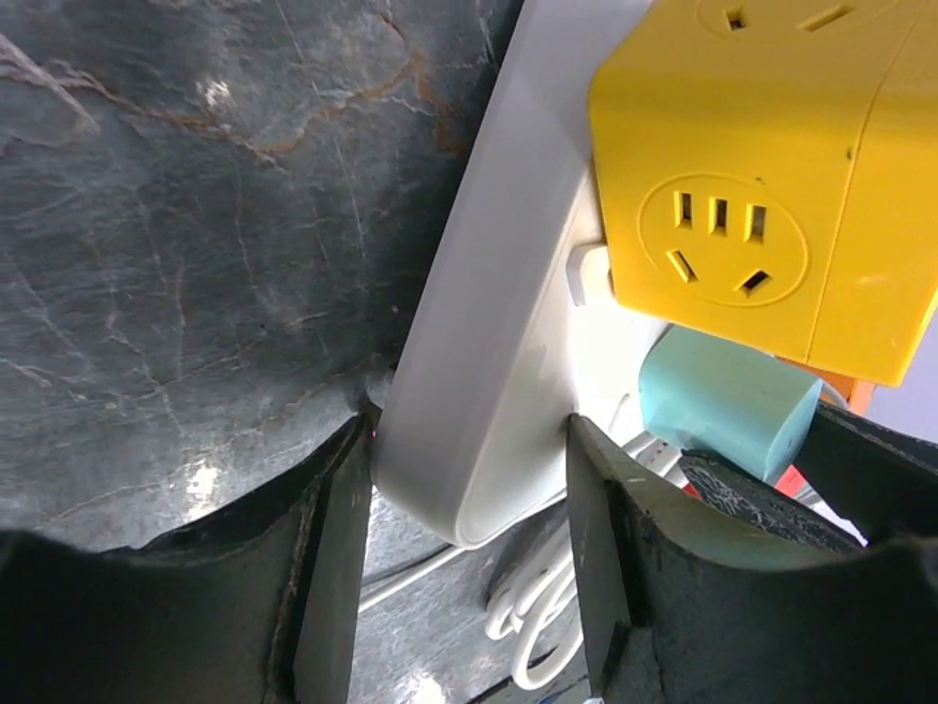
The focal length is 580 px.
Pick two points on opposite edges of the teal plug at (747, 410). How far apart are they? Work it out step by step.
Real size ~ 5.3 cm
Opposite edges: (641, 369), (806, 433)
Apparent size = sqrt((806 - 641)**2 + (433 - 369)**2) = 177 px
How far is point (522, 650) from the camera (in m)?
0.24
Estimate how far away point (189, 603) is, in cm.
5.1
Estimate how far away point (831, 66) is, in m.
0.08
